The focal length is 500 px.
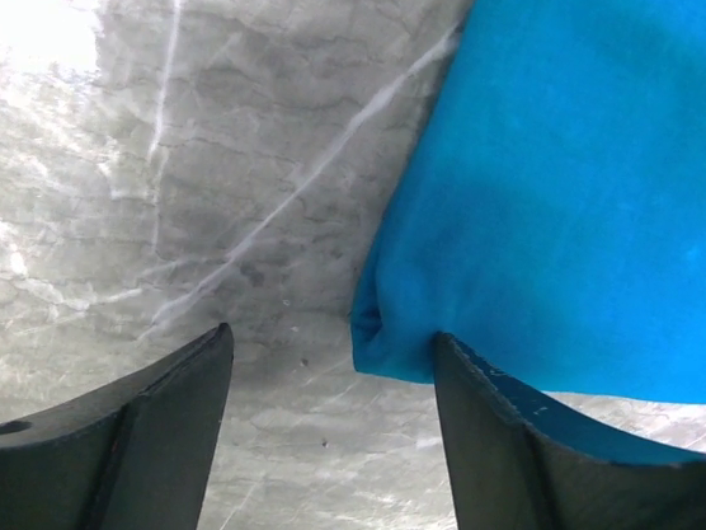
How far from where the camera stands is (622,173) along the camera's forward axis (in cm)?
13.9

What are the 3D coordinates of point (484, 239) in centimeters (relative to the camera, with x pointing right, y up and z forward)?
(3.8, 0.7, 14.3)

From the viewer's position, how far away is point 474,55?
11.7 cm

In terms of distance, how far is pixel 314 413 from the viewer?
17.7cm

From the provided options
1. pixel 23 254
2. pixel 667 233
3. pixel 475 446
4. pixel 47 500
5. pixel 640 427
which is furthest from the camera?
pixel 640 427

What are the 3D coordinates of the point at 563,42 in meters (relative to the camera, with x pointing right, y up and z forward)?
(0.050, 0.053, 0.118)

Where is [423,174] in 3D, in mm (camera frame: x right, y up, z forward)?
(18, 23, 131)

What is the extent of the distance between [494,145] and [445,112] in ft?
0.054

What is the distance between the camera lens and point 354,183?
131 mm

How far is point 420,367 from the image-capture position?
0.520 feet

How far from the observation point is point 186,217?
0.128 metres

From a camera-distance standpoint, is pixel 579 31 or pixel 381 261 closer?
pixel 579 31

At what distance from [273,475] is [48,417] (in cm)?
12.9

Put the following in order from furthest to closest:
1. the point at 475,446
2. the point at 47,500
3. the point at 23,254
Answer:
the point at 23,254 → the point at 475,446 → the point at 47,500

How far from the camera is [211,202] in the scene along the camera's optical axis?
127mm

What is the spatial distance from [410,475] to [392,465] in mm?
13

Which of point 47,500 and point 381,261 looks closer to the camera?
point 47,500

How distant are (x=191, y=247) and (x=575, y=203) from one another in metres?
0.108

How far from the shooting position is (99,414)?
3.13 inches

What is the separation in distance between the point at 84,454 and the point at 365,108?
93mm

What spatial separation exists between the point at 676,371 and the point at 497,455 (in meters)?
0.143

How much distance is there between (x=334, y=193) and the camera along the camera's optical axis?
132 mm
